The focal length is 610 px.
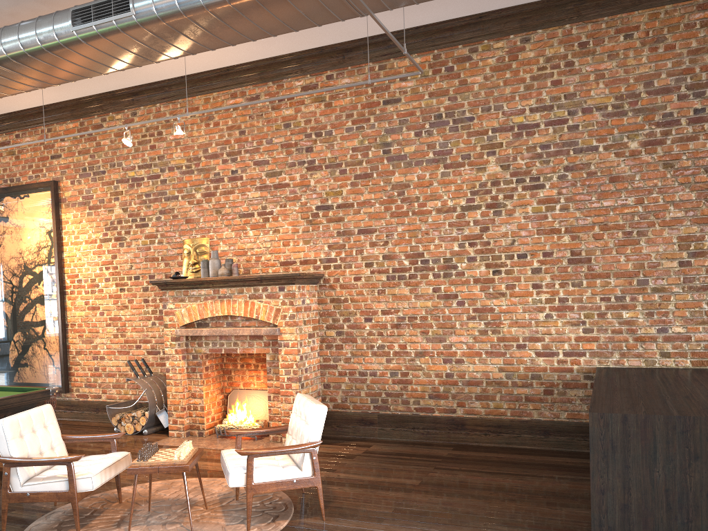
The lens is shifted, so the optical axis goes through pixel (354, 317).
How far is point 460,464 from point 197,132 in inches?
202

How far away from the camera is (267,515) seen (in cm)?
460

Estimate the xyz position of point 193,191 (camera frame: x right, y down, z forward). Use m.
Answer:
(-2.04, -1.60, 7.77)

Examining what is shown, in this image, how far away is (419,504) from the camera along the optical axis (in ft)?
15.6

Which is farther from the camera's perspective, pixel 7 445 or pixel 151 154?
pixel 151 154

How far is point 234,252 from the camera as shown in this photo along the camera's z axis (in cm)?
757

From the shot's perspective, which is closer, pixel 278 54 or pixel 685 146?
pixel 685 146

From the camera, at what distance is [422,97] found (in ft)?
21.5

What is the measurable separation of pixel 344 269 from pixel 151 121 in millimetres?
2593

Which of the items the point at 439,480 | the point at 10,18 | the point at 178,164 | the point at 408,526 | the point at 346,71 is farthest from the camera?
the point at 178,164

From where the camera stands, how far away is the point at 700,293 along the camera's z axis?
18.5 ft

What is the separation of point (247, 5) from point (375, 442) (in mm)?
4456

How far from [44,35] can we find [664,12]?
17.7 feet

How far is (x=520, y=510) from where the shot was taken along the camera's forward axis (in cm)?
454

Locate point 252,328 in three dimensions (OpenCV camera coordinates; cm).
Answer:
(-113, 11, 686)

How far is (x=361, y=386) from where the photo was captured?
7006mm

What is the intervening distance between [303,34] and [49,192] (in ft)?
14.8

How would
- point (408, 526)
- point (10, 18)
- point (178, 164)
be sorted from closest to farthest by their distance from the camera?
point (408, 526), point (10, 18), point (178, 164)

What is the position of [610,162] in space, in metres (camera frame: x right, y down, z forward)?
(2.47, -1.49, 5.89)

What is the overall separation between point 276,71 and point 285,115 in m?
0.51

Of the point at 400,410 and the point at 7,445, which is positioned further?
the point at 400,410

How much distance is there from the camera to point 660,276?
5.77 metres

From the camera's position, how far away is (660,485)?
374cm
